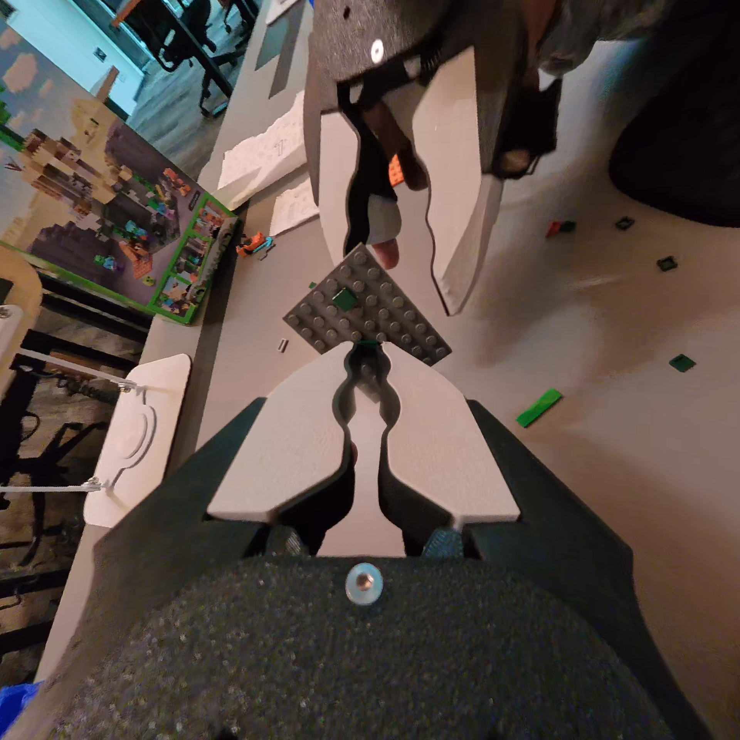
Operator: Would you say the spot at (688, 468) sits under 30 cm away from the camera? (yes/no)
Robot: yes
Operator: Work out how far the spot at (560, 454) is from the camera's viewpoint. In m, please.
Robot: 0.196
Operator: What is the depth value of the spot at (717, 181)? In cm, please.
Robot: 18.9
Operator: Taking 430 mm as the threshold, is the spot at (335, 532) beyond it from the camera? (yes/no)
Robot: no
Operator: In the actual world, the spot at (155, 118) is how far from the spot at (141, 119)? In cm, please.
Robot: 50.5
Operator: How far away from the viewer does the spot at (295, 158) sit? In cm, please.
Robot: 43.8
